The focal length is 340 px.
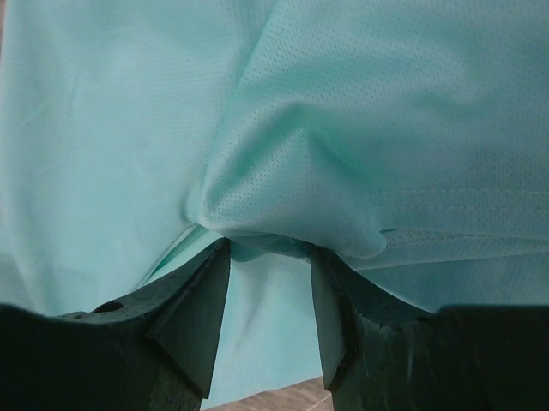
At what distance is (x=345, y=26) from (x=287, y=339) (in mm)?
154

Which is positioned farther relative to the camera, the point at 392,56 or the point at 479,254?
the point at 479,254

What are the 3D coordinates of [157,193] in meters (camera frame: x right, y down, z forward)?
(-0.060, -0.005, 0.164)

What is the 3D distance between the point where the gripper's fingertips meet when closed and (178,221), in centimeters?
4.9

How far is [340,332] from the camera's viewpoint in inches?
2.90

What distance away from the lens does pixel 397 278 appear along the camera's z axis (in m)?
0.146

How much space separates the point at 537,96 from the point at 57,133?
201 millimetres

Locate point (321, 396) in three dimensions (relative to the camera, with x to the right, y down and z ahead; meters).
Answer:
(0.025, 0.122, 0.212)

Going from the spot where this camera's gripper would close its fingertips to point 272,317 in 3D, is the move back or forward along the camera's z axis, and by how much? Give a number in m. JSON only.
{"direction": "forward", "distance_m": 0.031}

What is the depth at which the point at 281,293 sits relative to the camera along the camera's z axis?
0.567 feet

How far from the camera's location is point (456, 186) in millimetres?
122

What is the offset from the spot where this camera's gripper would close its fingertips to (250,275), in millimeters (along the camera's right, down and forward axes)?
(-10, 18, 22)

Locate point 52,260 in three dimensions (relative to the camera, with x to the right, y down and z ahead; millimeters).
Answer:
(-139, 35, 203)

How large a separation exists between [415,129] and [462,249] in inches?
2.09

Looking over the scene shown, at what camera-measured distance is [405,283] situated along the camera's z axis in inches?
5.76

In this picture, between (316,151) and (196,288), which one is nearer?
(196,288)

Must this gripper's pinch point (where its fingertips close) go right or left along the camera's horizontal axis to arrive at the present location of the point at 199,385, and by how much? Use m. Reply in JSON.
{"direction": "left", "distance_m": 0.018}

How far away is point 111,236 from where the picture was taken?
19.0 centimetres

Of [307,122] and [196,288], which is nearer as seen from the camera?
[196,288]

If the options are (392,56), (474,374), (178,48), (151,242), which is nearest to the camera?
(474,374)

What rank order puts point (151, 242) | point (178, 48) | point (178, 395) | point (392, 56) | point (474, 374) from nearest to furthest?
point (474, 374) < point (178, 395) < point (392, 56) < point (178, 48) < point (151, 242)

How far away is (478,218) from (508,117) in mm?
36

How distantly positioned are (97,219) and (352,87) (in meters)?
0.156

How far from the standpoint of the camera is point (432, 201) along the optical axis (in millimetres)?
126

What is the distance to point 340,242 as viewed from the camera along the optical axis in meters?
0.137

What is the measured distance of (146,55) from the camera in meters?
0.132

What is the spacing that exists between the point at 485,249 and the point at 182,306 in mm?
114
